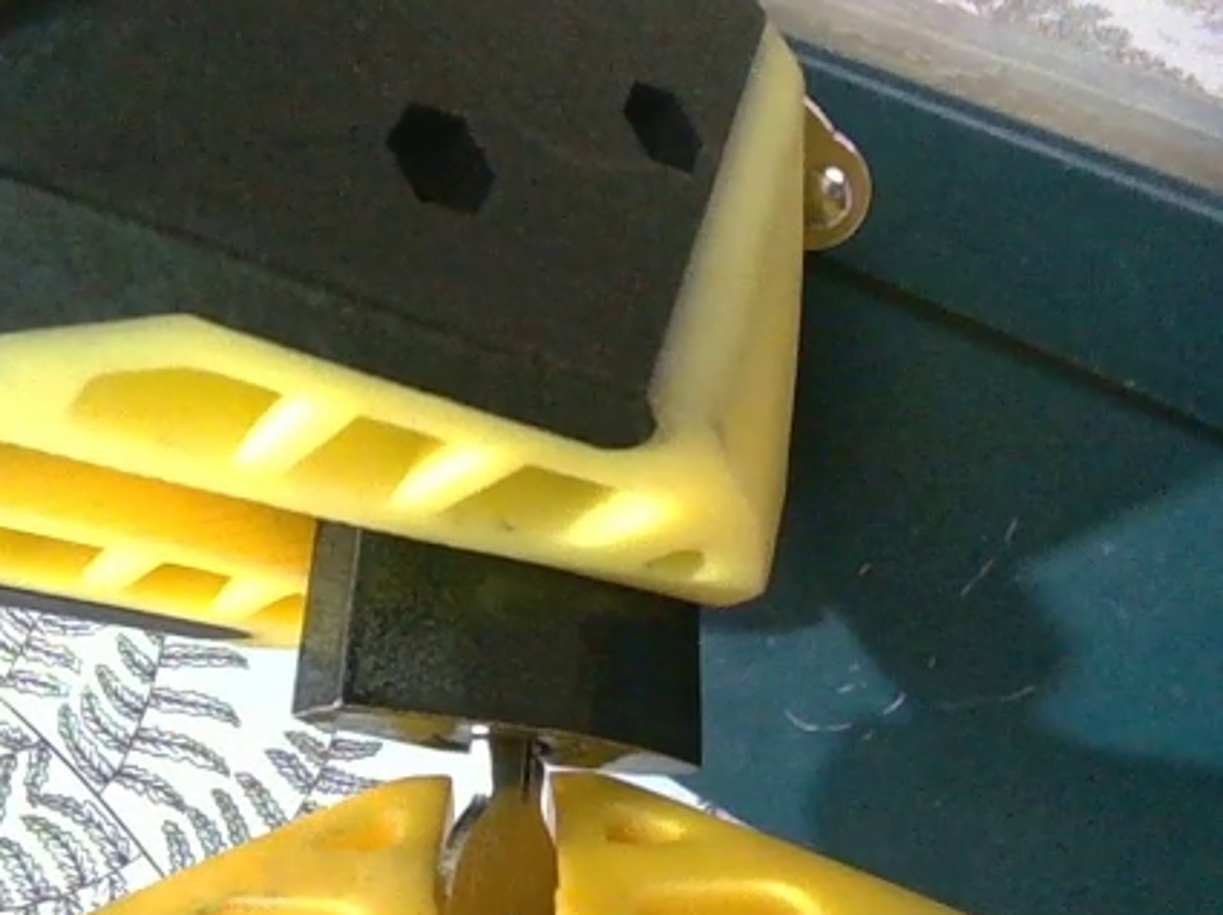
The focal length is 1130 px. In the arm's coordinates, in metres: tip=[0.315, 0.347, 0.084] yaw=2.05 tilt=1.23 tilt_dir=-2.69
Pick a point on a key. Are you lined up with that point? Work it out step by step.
Key: pixel (490, 853)
Where the gripper would land if it went straight down: (497, 833)
Error right in the picture ≈ -0.001 m
Error up in the picture ≈ -0.008 m
Picture right, in the arm's axes = (cos(yaw), sin(yaw)) = (cos(2.05), sin(2.05)) = (-0.461, 0.887)
Picture up, in the arm's axes = (-sin(yaw), cos(yaw)) = (-0.887, -0.461)
Move = error right × picture right + error up × picture up = -0.001 × (-0.461, 0.887) + (-0.008) × (-0.887, -0.461) = (0.008, 0.003) m
New position = tip + move = (0.315, 0.347) + (0.008, 0.003) = (0.323, 0.350) m
Distance to move = √(0.008² + 0.003²) = 0.009 m
Lined up (within 0.02 m)? 0.009 < 0.02, so yes
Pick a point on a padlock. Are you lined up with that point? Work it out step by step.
Padlock: pixel (505, 651)
Where the gripper would land if it went straight down: (497, 833)
Error right in the picture ≈ -0.001 m
Error up in the picture ≈ 0.000 m
Picture right, in the arm's axes = (cos(yaw), sin(yaw)) = (cos(2.05), sin(2.05)) = (-0.461, 0.887)
Picture up, in the arm's axes = (-sin(yaw), cos(yaw)) = (-0.887, -0.461)
Move = error right × picture right + error up × picture up = -0.001 × (-0.461, 0.887) + 0.000 × (-0.887, -0.461) = (0.000, -0.001) m
New position = tip + move = (0.315, 0.347) + (0.000, -0.001) = (0.315, 0.346) m
Distance to move = √(0.000² + (-0.001)²) = 0.001 m
Lined up (within 0.02 m)? 0.001 < 0.02, so yes
